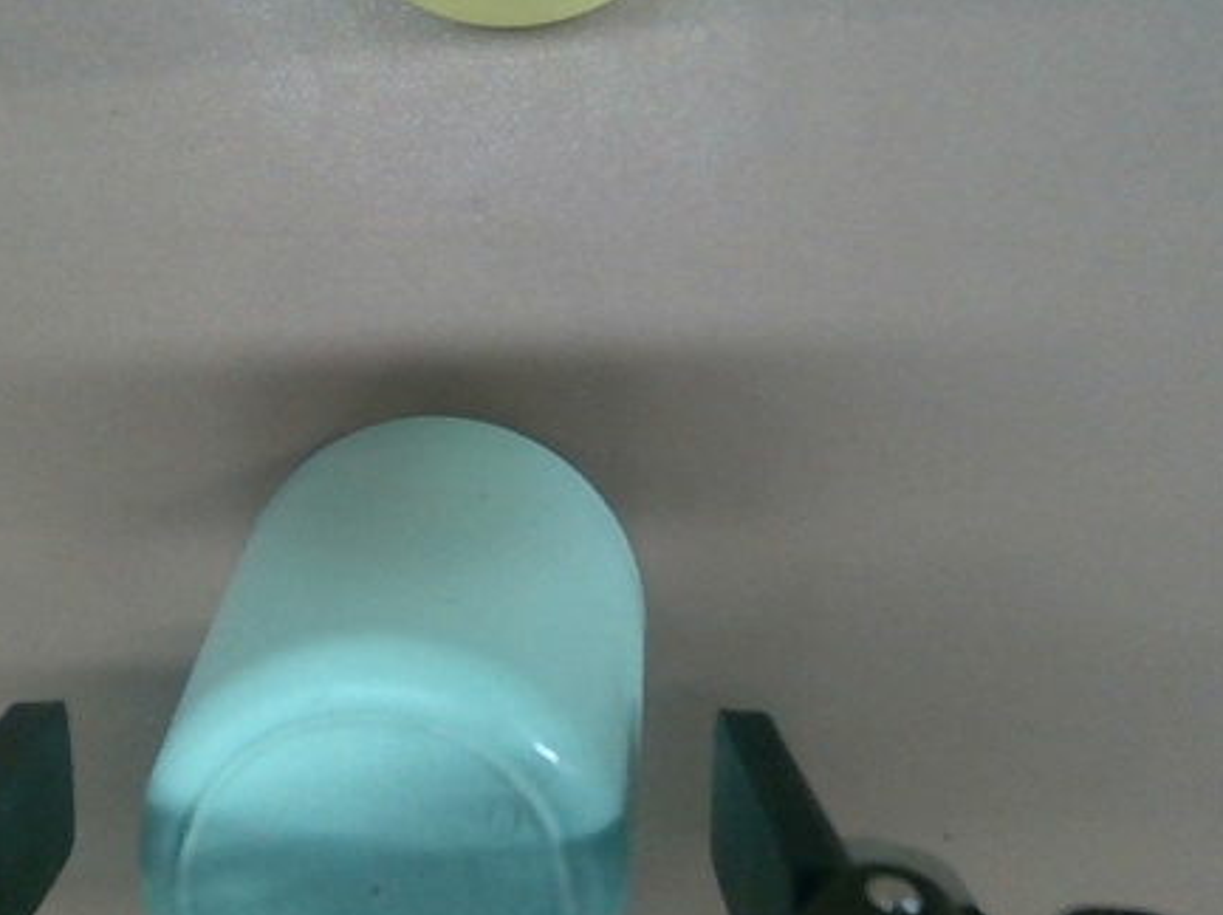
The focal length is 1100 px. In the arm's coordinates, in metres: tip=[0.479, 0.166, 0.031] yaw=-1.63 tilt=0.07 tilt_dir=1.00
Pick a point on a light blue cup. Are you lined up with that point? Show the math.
Light blue cup: pixel (391, 786)
Going straight down, the gripper lands at: (404, 738)
Error right in the picture: about 0.004 m
Error up in the picture: about 0.015 m, ignoring height (the point only appears below the landing spot because of the viewpoint)
Picture right, in the arm's axes = (cos(yaw), sin(yaw)) = (cos(-1.63), sin(-1.63)) = (-0.059, -0.998)
Picture up, in the arm's axes = (-sin(yaw), cos(yaw)) = (0.998, -0.059)
Move = error right * picture right + error up * picture up = 0.004 * (-0.059, -0.998) + 0.015 * (0.998, -0.059) = (0.015, -0.005) m
New position = tip + move = (0.479, 0.166) + (0.015, -0.005) = (0.494, 0.161) m
Length of the move = sqrt(0.015^2 + (-0.005)^2) = 0.016 m
Lined up (within 0.02 m)? 0.016 < 0.02, so yes
